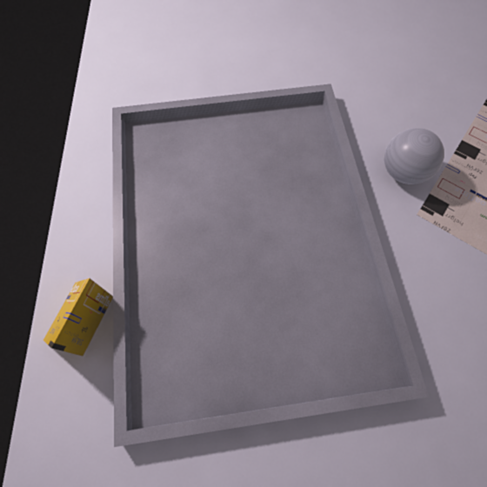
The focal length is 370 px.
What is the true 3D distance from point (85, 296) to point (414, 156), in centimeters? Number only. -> 23
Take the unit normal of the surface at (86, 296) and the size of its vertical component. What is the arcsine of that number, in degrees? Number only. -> 1
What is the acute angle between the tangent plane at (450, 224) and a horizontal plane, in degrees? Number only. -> 0
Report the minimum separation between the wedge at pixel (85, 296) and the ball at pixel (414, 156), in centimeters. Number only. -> 21
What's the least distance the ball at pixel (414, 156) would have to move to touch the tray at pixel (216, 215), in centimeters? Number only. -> 2
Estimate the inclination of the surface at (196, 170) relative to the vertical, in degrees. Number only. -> 90
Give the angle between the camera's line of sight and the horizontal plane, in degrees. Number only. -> 67
